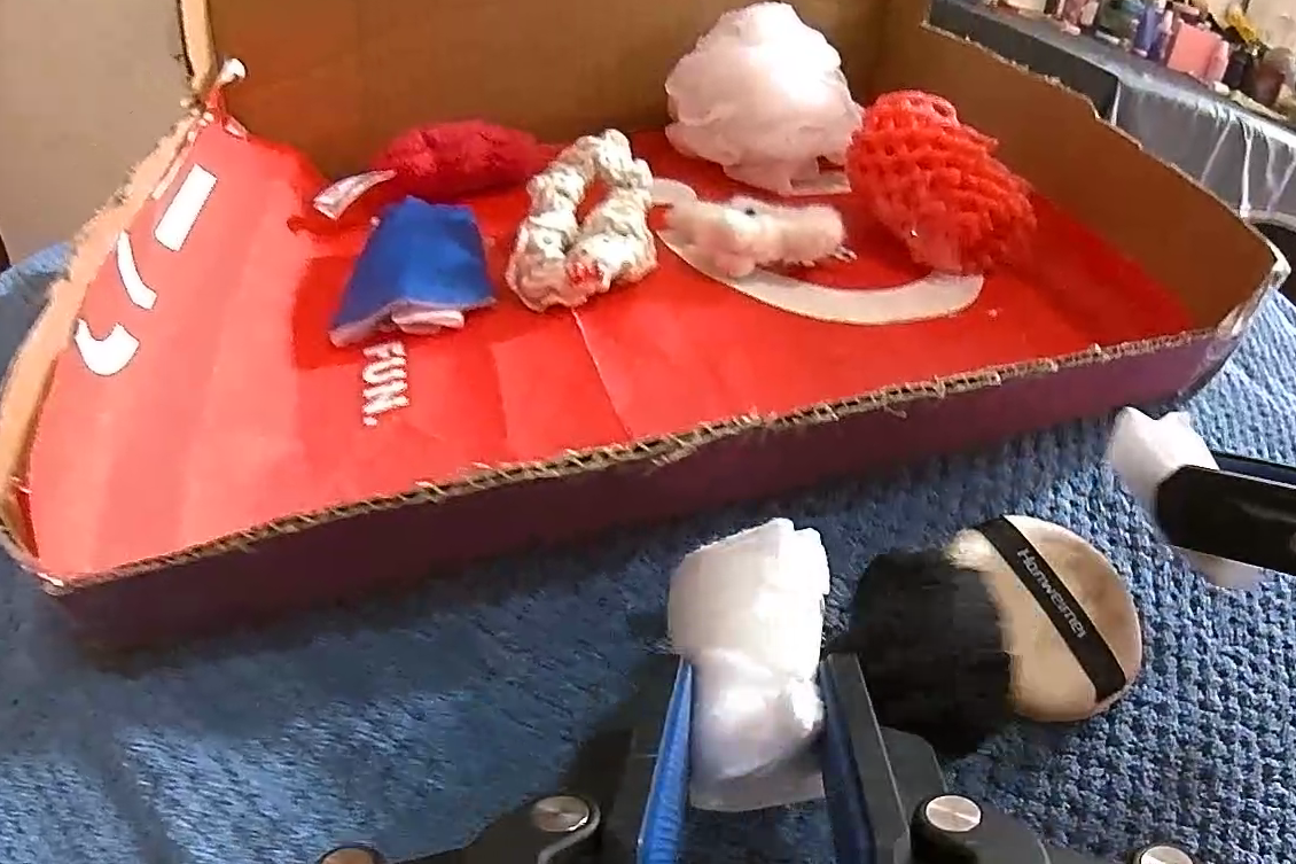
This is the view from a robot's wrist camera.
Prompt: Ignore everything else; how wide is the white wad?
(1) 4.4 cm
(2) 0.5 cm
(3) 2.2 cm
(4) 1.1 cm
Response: 3

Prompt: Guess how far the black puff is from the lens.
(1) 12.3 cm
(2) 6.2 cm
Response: 1

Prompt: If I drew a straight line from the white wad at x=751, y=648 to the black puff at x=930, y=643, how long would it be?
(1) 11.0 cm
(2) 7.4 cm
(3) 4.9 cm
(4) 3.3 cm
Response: 4

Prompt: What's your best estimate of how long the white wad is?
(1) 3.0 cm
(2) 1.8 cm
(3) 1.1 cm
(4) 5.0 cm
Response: 4

